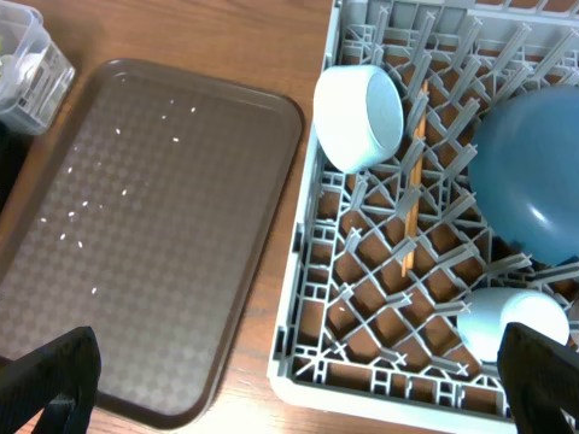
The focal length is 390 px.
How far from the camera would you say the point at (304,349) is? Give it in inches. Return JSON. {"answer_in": 16.1}
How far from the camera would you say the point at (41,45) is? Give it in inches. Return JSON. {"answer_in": 18.6}
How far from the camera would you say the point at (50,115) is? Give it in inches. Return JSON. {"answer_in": 20.2}
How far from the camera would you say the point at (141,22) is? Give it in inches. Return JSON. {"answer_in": 22.4}
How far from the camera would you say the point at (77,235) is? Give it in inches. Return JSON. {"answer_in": 18.8}
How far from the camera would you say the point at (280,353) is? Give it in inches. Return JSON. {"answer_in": 14.4}
